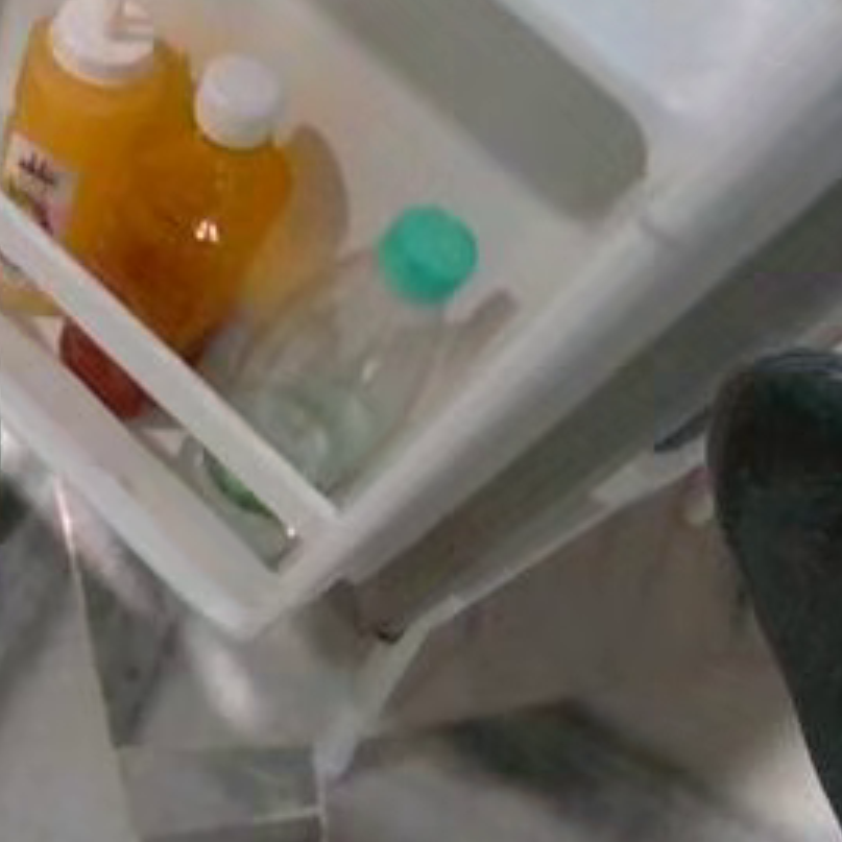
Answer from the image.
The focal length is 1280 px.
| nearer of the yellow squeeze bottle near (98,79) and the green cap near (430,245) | green cap |
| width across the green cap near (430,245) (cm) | 2.8 |
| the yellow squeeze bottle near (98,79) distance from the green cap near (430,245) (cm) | 14.8 |
